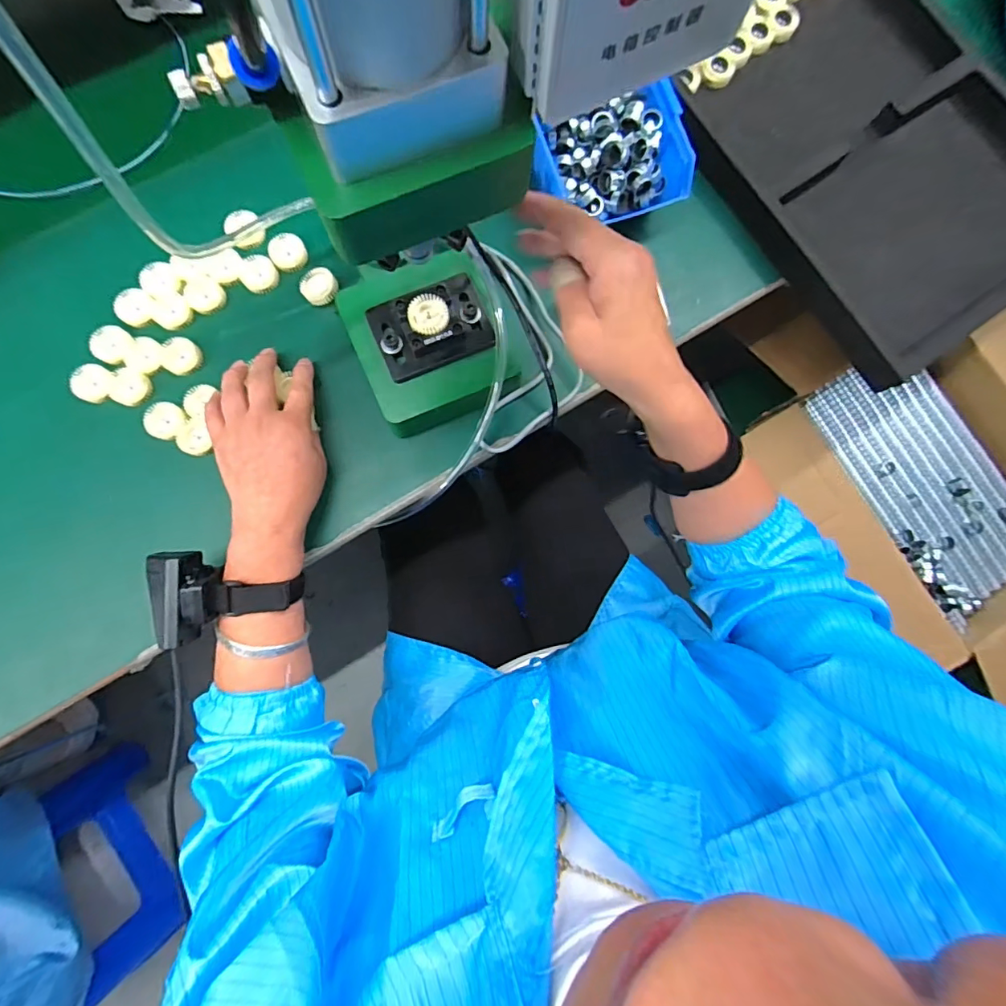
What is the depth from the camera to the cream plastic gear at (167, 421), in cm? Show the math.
Edge pixels: (142, 421), (187, 421)
Actual size across the line of sight ≈ 3.9 cm
Size in the image = 187 - 142 = 45 px
Focal length ≈ 490 px
Depth = focal length × actual size / size in the image = 490 × 3.9 / 45 = 42.5 cm
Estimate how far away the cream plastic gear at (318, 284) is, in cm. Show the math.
Edge pixels: (318, 266), (318, 307)
Actual size across the line of sight ≈ 3.7 cm
Size in the image = 307 - 266 = 41 px
Depth = focal length × actual size / size in the image = 490 × 3.7 / 41 = 44.2 cm
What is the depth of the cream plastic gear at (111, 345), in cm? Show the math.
Edge pixels: (91, 334), (127, 353)
Actual size across the line of sight ≈ 3.6 cm
Size in the image = √((127 - 91)² + (353 - 334)²) = 41 px
Depth = focal length × actual size / size in the image = 490 × 3.6 / 41 = 43.0 cm
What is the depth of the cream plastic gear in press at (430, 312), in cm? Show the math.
Edge pixels: (428, 292), (428, 337)
Actual size across the line of sight ≈ 3.5 cm
Size in the image = 337 - 292 = 45 px
Depth = focal length × actual size / size in the image = 490 × 3.5 / 45 = 38.1 cm
